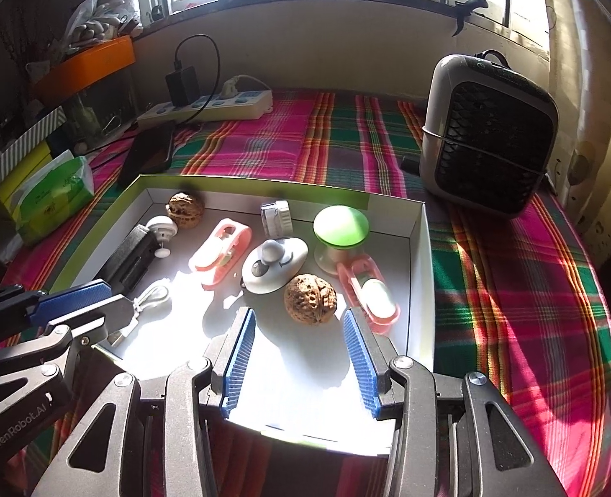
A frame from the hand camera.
Prompt: I'd like the distance from the camera to the white box at [419, 261]. Tell me briefly.
Response: 14.6 centimetres.

Prompt: Compare the depth of the spot at [266, 296] and the walnut at [310, 298]; which is closer to the camera? Answer in a sentence.
Response: It looks like the walnut at [310, 298] is nearer.

Prompt: The spot at [200, 39] is how far from the camera? Tell me briefly.
Response: 35.9 centimetres or so.

Prompt: How far is the spot at [211, 76] beyond the spot at [185, 187] as seen from the camera? Tell me briefly.
Response: About 22.5 centimetres further away.

Prompt: farther from camera: the spot at [284, 361] than the spot at [352, 464]? Answer yes or no.
Response: Yes.

Prompt: How far is the spot at [155, 325] from me, looking through this camera? Tell me briefly.
Response: Around 14.3 centimetres.

